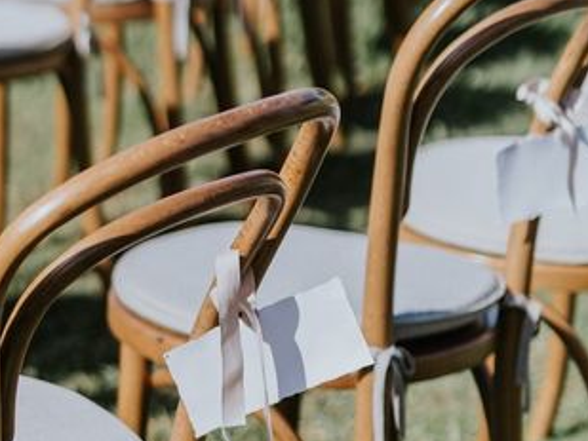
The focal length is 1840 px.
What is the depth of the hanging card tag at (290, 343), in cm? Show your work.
Endpoints: (180, 398), (356, 318)
Physical span ≈ 19.4 cm
Span in pixels = √((356 − 180)² + (398 − 318)²) = 193 px
Depth = focal length × physical span ÷ span in pixels = 1840 × 19.4 ÷ 193 = 185.0 cm
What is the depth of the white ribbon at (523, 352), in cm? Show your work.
Endpoints: (507, 294), (526, 412)
Physical span ≈ 15.8 cm
Span in pixels = √((526 − 507)² + (412 − 294)²) = 120 px
Depth = focal length × physical span ÷ span in pixels = 1840 × 15.8 ÷ 120 = 242.3 cm
